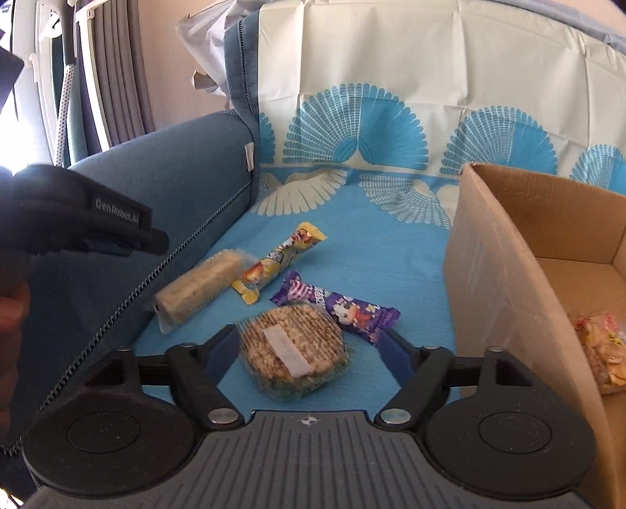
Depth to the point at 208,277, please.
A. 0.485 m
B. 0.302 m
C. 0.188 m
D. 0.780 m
B

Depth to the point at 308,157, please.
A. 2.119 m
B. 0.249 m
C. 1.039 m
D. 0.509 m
D

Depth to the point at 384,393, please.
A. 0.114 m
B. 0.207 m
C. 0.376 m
B

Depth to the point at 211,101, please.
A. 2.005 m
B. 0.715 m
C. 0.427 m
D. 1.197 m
B

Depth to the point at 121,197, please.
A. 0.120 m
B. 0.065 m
A

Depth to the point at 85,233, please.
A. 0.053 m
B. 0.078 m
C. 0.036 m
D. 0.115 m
D

